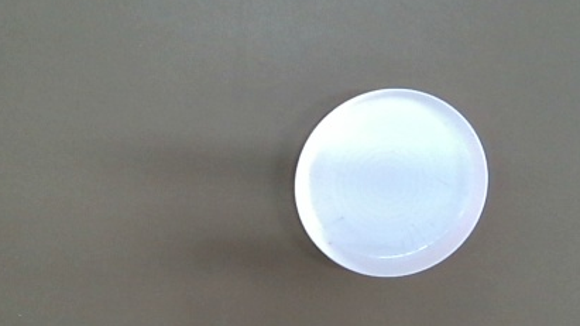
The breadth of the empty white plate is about 187mm.
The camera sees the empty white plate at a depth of 536mm.
